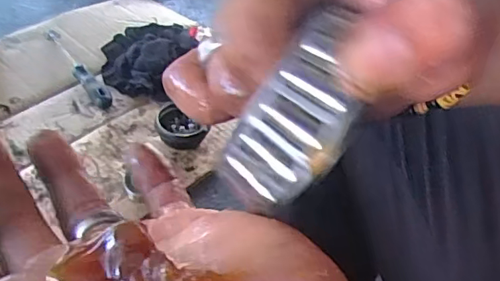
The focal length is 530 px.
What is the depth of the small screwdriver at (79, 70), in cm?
82.7
